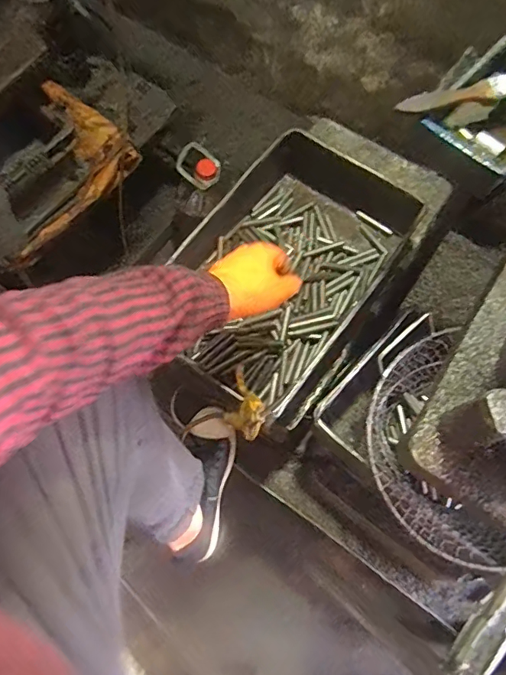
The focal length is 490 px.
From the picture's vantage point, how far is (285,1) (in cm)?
144.0

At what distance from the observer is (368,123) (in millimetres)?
1562

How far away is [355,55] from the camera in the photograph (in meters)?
1.420

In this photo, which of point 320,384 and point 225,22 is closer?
point 320,384

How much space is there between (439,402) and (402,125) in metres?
1.308

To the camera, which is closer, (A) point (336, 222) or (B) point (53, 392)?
(B) point (53, 392)

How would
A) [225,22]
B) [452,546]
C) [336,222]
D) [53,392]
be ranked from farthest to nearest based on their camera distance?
[225,22], [336,222], [452,546], [53,392]

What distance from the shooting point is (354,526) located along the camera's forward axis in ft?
2.828

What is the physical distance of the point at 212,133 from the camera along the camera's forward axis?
6.321 feet

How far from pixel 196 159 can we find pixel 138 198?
21.22 inches

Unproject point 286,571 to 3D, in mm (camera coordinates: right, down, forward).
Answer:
(85, 595, 1246)

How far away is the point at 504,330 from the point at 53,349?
15.37 inches

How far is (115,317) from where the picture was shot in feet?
1.389

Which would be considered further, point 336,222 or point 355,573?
point 355,573

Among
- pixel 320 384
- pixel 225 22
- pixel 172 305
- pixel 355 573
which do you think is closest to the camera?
pixel 172 305

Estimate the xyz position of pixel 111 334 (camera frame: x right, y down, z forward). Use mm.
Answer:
(-122, -2, 420)

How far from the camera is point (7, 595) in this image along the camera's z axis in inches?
18.15

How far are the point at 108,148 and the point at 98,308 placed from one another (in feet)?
2.680

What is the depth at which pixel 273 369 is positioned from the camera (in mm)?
764

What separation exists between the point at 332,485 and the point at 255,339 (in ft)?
0.958

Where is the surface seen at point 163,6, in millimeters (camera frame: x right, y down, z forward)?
(-306, -1137, 1681)

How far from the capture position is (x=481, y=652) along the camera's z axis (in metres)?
0.325

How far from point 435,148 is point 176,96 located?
2.899 ft
